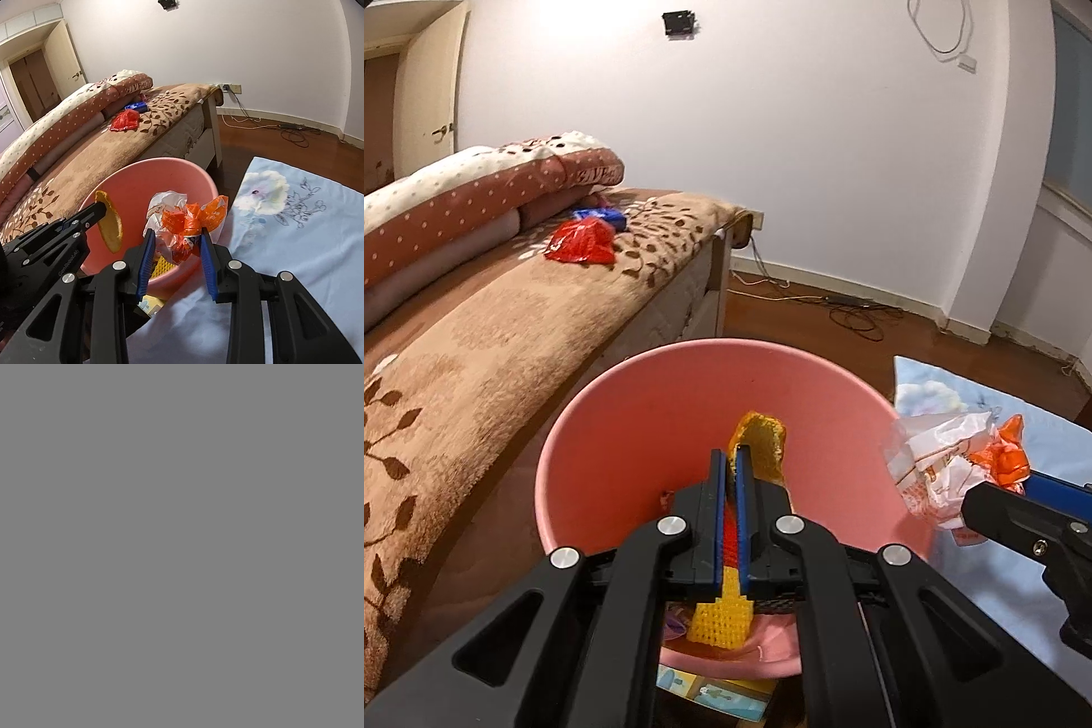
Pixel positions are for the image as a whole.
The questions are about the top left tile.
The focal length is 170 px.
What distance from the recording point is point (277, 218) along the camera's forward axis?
0.20 m

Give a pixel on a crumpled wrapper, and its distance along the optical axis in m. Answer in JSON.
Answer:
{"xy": [179, 221], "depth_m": 0.118}

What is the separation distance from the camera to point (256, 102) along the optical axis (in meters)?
1.35

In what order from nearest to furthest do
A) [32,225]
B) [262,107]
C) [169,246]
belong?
[169,246], [32,225], [262,107]

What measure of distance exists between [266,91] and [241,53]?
15.76 inches

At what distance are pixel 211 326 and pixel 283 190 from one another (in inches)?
7.99

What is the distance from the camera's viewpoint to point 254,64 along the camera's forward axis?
1.11m

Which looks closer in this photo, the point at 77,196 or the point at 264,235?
the point at 264,235

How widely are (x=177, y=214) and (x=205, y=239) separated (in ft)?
0.10

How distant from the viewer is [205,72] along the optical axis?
1375mm

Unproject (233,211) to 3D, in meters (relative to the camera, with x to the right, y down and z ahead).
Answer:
(0.072, 0.040, 0.229)

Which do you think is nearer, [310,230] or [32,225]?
[310,230]

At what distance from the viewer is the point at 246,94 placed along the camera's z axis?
1.35 m

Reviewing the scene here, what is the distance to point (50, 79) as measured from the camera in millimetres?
2124

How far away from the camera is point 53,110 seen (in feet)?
1.43

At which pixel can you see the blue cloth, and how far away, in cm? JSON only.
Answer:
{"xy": [305, 224], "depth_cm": 18.4}

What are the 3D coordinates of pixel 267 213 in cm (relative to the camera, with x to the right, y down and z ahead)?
(11.6, 4.1, 21.0)

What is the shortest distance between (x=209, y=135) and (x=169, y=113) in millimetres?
346

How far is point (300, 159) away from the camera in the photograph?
95.9cm
